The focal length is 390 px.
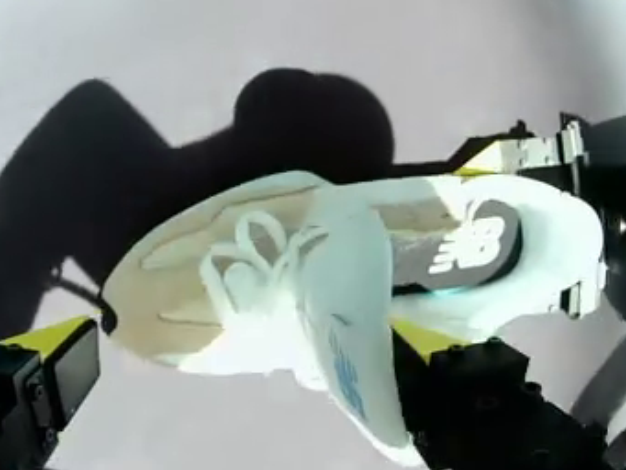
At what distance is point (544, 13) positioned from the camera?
30.0 cm

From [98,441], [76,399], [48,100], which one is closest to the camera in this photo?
[76,399]

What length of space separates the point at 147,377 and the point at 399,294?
17.7cm

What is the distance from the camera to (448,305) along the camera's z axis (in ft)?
0.773

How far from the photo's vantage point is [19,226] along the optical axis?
212 millimetres

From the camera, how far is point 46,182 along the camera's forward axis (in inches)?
8.45

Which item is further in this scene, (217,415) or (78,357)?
(217,415)

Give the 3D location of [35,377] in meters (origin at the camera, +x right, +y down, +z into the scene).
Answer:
(-0.056, 0.033, 0.063)

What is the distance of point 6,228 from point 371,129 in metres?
0.269

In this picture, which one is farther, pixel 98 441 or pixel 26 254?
pixel 98 441

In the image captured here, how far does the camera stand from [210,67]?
0.234 metres

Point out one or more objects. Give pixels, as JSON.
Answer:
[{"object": "laces", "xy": [250, 259]}]

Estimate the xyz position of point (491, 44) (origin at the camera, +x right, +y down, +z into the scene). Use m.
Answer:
(0.163, -0.154, 0.284)

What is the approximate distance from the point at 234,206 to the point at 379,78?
0.474 ft

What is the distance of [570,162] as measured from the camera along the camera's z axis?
0.227 metres

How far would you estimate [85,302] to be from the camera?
22.8 centimetres

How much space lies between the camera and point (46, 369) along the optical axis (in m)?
0.069

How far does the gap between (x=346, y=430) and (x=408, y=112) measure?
0.801ft
